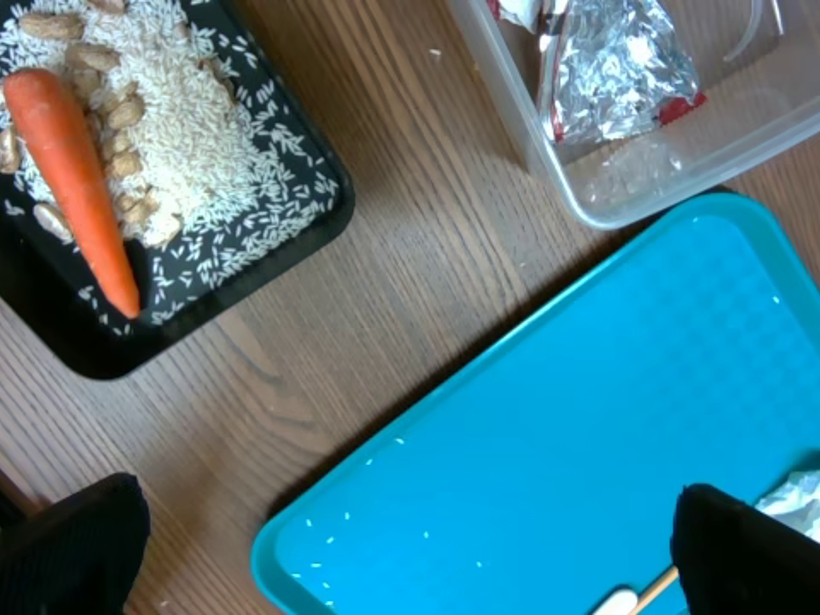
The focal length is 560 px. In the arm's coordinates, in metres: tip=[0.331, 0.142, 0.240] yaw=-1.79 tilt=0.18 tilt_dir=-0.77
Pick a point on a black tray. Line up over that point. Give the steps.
Black tray: pixel (36, 274)
Going straight down, the gripper lands at: (373, 240)
Offset right in the picture ≈ -0.190 m
Offset up in the picture ≈ -0.016 m
Picture right, in the arm's axes = (cos(yaw), sin(yaw)) = (cos(-1.79), sin(-1.79)) = (-0.217, -0.976)
Picture up, in the arm's axes = (-sin(yaw), cos(yaw)) = (0.976, -0.217)
Move = offset right × picture right + offset up × picture up = -0.190 × (-0.217, -0.976) + (-0.016) × (0.976, -0.217) = (0.026, 0.189) m
New position = tip + move = (0.331, 0.142) + (0.026, 0.189) = (0.357, 0.331) m
Distance to move = √(0.026² + 0.189²) = 0.191 m
Already lined up (within 0.02 m)? 0.191 ≥ 0.02, so no
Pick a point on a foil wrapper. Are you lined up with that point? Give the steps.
Foil wrapper: pixel (617, 74)
Going straight down, the gripper lands at: (373, 240)
Offset right in the picture ≈ 0.125 m
Offset up in the picture ≈ 0.090 m
Picture right, in the arm's axes = (cos(yaw), sin(yaw)) = (cos(-1.79), sin(-1.79)) = (-0.217, -0.976)
Picture up, in the arm's axes = (-sin(yaw), cos(yaw)) = (0.976, -0.217)
Move = offset right × picture right + offset up × picture up = 0.125 × (-0.217, -0.976) + 0.090 × (0.976, -0.217) = (0.061, -0.142) m
New position = tip + move = (0.331, 0.142) + (0.061, -0.142) = (0.392, 0.000) m
Distance to move = √(0.061² + (-0.142)²) = 0.155 m
Lined up (within 0.02 m)? 0.155 ≥ 0.02, so no
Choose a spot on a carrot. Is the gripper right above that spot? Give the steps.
Carrot: pixel (43, 108)
Going straight down, the gripper lands at: (373, 240)
Offset right in the picture ≈ -0.155 m
Offset up in the picture ≈ 0.072 m
Picture right, in the arm's axes = (cos(yaw), sin(yaw)) = (cos(-1.79), sin(-1.79)) = (-0.217, -0.976)
Picture up, in the arm's axes = (-sin(yaw), cos(yaw)) = (0.976, -0.217)
Move = offset right × picture right + offset up × picture up = -0.155 × (-0.217, -0.976) + 0.072 × (0.976, -0.217) = (0.104, 0.136) m
New position = tip + move = (0.331, 0.142) + (0.104, 0.136) = (0.435, 0.278) m
Distance to move = √(0.104² + 0.136²) = 0.171 m
Lined up (within 0.02 m)? 0.171 ≥ 0.02, so no
